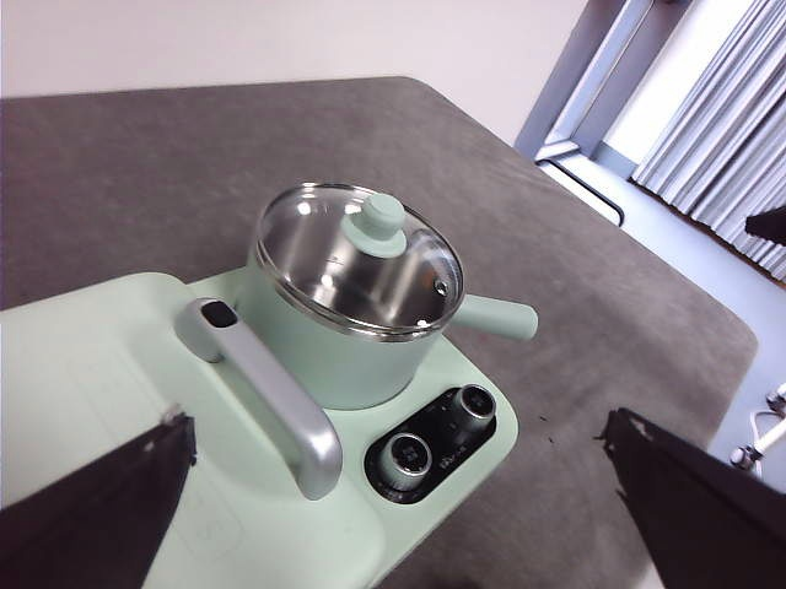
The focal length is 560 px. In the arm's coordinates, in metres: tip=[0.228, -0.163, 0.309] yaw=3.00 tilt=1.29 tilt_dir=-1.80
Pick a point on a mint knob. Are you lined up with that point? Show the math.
Mint knob: pixel (377, 221)
Spot straight below the gripper: below the image
Error right in the image: about 0.010 m
Error up in the image: about 0.252 m
Image right, in the arm's axes = (cos(yaw), sin(yaw)) = (cos(3.00), sin(3.00)) = (-0.990, 0.141)
Image up, in the arm's axes = (-sin(yaw), cos(yaw)) = (-0.141, -0.990)
Move = error right * image right + error up * image up = 0.010 * (-0.990, 0.141) + 0.252 * (-0.141, -0.990) = (-0.045, -0.248) m
Goal = tip + move = (0.228, -0.163) + (-0.045, -0.248) = (0.183, -0.411) m
Distance to move = sqrt((-0.045)^2 + (-0.248)^2) = 0.252 m
Lined up (within 0.02 m)? 0.252 >= 0.02, so no
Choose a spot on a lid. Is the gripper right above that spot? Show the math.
Lid: pixel (359, 260)
Spot straight below the gripper: below the image
Error right in the image: about 0.003 m
Error up in the image: about 0.233 m
Image right, in the arm's axes = (cos(yaw), sin(yaw)) = (cos(3.00), sin(3.00)) = (-0.990, 0.141)
Image up, in the arm's axes = (-sin(yaw), cos(yaw)) = (-0.141, -0.990)
Move = error right * image right + error up * image up = 0.003 * (-0.990, 0.141) + 0.233 * (-0.141, -0.990) = (-0.036, -0.230) m
Goal = tip + move = (0.228, -0.163) + (-0.036, -0.230) = (0.192, -0.393) m
Distance to move = sqrt((-0.036)^2 + (-0.230)^2) = 0.233 m
Lined up (within 0.02 m)? 0.233 >= 0.02, so no
